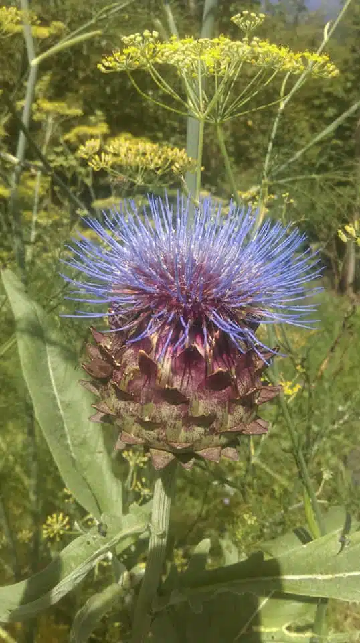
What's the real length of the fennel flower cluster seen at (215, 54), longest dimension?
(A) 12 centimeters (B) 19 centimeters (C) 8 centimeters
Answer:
A
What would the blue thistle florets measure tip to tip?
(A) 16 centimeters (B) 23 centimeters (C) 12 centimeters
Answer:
C
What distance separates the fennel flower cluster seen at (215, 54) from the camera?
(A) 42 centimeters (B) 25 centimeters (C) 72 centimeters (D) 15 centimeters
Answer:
A
